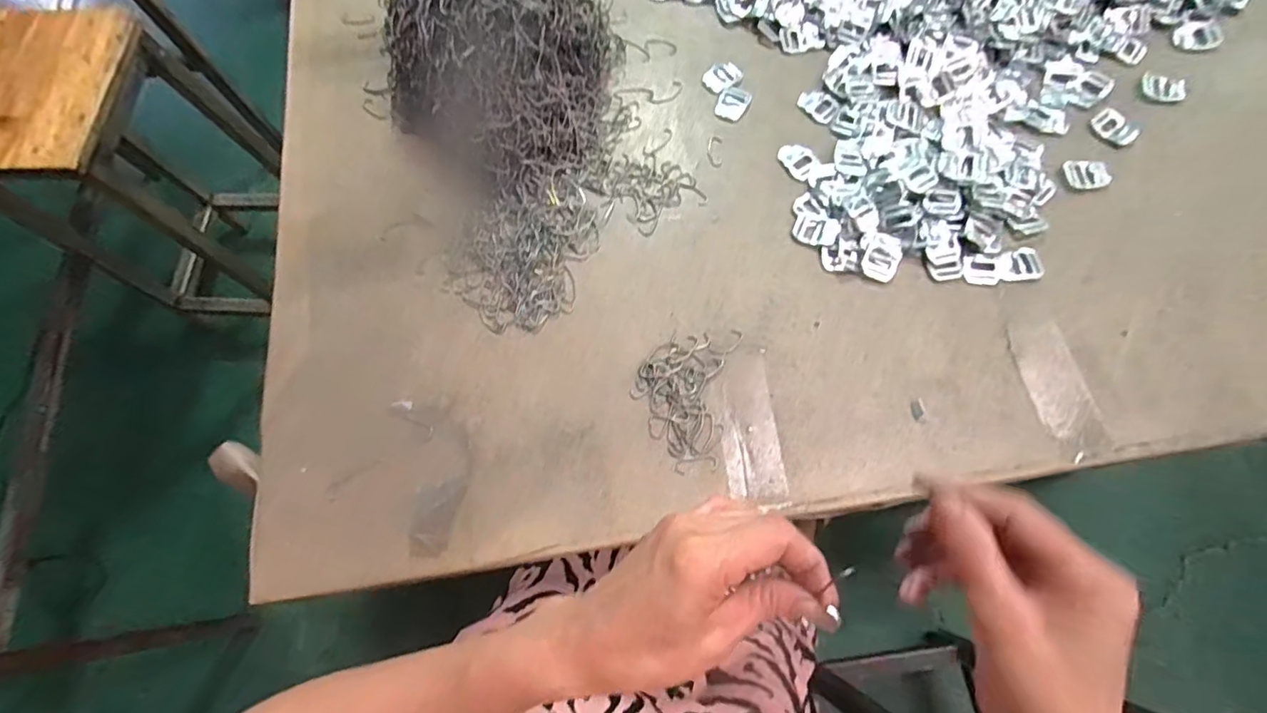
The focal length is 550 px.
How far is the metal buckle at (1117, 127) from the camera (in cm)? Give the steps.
Edge pixels: (1096, 114), (1131, 144)
Physical span ~ 4.3 cm
Span in pixels = sqrt((1131 - 1096)**2 + (144 - 114)**2) = 46 px
Distance = focal length * physical span / span in pixels = 550 * 4.3 / 46 = 51.4 cm
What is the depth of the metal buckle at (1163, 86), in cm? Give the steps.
Edge pixels: (1139, 85), (1186, 94)
Physical span ~ 4.7 cm
Span in pixels = sqrt((1186 - 1139)**2 + (94 - 85)**2) = 48 px
Distance = focal length * physical span / span in pixels = 550 * 4.7 / 48 = 53.9 cm
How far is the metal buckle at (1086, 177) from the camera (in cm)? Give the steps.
Edge pixels: (1062, 176), (1112, 176)
Physical span ~ 4.5 cm
Span in pixels = 1112 - 1062 = 50 px
Distance = focal length * physical span / span in pixels = 550 * 4.5 / 50 = 49.5 cm
